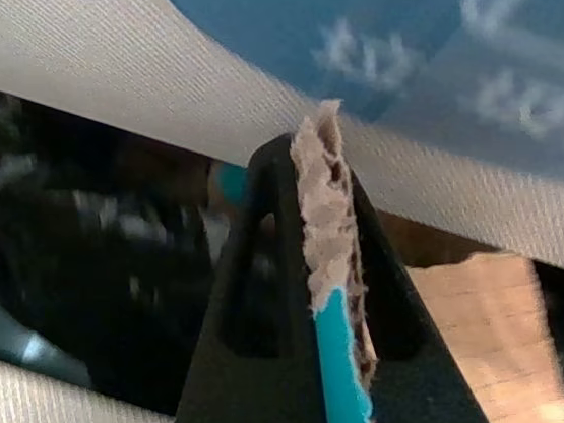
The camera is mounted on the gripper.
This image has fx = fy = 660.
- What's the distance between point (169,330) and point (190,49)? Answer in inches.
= 6.2
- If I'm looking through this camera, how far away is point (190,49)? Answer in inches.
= 5.1
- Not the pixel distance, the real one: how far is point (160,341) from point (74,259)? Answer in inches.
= 1.9
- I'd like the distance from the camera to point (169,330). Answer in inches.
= 10.3
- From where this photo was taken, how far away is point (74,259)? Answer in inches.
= 10.0
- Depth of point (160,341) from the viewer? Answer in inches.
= 10.6
